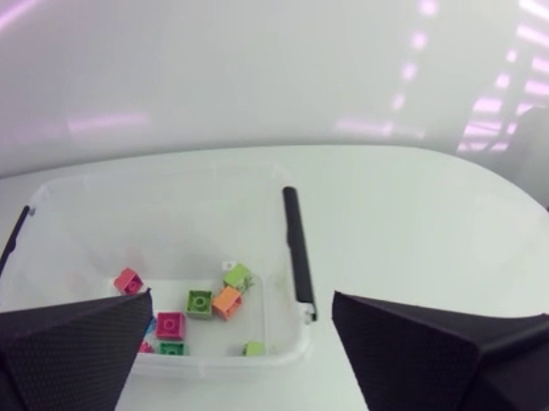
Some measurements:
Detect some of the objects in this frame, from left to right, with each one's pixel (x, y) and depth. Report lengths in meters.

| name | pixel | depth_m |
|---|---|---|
| red toy block | [127, 282] | 0.371 |
| green toy block | [166, 348] | 0.337 |
| red toy block | [171, 325] | 0.347 |
| green toy block | [199, 303] | 0.368 |
| orange toy block | [228, 301] | 0.353 |
| green toy block | [238, 278] | 0.365 |
| green toy block | [253, 348] | 0.330 |

